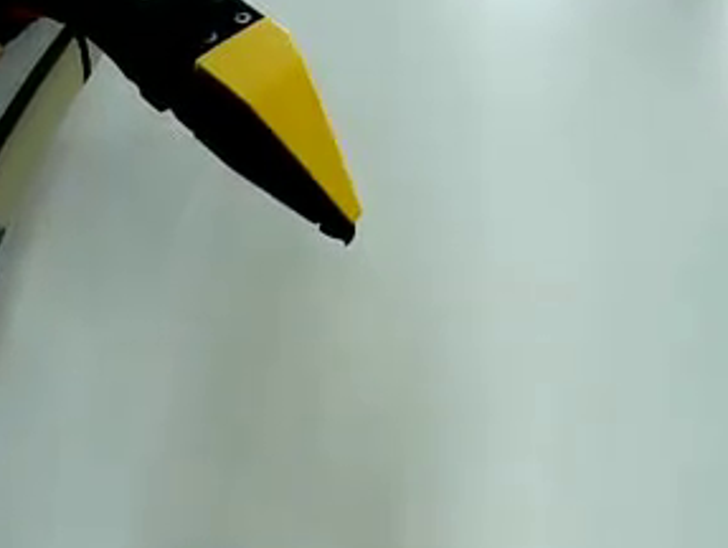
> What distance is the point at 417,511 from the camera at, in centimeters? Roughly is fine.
15 centimeters
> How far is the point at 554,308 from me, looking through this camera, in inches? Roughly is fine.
7 inches
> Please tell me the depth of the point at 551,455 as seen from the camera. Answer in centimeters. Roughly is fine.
15 centimeters
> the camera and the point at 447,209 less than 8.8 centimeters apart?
Nope
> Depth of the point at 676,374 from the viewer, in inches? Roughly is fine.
6 inches
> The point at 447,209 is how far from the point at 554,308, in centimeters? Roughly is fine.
5 centimeters
